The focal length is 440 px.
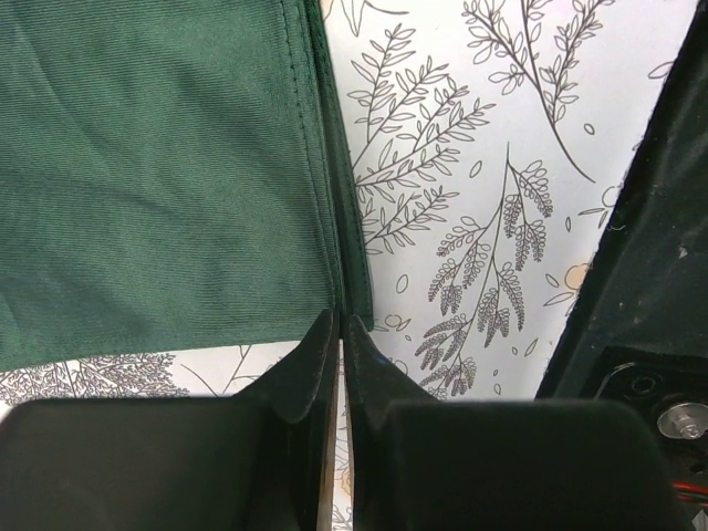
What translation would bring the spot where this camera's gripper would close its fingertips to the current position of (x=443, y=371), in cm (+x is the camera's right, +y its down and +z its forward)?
(4.1, 2.3, 2.5)

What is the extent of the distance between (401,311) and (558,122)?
0.265 ft

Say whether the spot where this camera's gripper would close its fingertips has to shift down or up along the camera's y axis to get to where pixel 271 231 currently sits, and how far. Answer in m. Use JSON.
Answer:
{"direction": "up", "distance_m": 0.031}

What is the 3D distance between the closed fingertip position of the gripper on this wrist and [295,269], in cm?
2.5

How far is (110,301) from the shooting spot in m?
0.17

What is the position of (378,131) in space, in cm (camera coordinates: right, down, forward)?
(1.0, -4.2, 13.2)

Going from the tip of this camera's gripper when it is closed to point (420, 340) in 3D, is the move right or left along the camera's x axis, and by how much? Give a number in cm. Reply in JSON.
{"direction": "right", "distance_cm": 3.1}

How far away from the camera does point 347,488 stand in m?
0.06

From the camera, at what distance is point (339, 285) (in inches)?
6.13

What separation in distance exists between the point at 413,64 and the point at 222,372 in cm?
14.0

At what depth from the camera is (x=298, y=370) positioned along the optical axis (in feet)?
0.30

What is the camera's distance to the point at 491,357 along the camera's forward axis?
169 mm

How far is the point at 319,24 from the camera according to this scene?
119mm

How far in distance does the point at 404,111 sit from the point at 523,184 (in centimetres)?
4.4

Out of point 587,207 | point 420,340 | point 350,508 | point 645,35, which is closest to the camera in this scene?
point 350,508

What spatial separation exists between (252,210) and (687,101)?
134 mm

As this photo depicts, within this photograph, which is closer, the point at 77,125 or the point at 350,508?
the point at 350,508

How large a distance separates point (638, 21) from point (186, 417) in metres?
0.14

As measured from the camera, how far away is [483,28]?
4.59 inches

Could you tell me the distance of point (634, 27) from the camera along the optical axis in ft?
0.37

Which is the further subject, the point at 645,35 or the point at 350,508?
the point at 645,35

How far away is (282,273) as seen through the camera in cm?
15.7

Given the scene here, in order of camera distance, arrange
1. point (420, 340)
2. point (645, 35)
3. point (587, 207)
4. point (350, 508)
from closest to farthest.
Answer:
point (350, 508) → point (645, 35) → point (587, 207) → point (420, 340)

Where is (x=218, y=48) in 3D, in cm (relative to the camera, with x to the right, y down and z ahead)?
(-3.6, -6.3, 12.3)

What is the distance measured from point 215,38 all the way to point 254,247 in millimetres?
66

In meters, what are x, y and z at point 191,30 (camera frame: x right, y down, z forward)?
(-0.043, -0.068, 0.121)

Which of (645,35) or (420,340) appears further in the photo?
(420,340)
